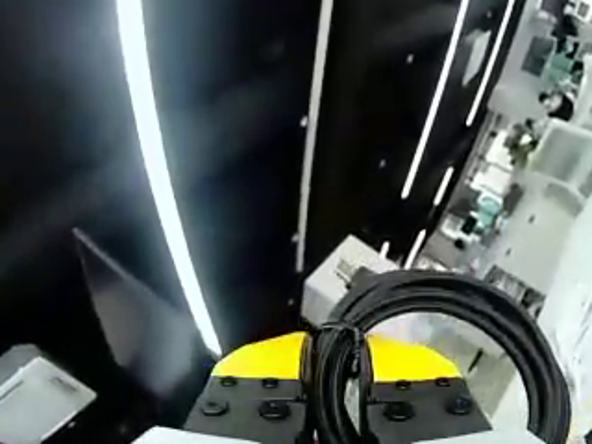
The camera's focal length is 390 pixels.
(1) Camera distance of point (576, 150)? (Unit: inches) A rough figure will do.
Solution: 73
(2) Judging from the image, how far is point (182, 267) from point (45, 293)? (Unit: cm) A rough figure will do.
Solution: 104
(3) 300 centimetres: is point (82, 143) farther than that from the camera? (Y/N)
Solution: N.
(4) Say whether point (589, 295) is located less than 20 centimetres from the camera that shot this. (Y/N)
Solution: N.
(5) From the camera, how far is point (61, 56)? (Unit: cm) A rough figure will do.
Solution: 152
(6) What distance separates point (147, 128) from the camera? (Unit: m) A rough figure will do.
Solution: 1.97
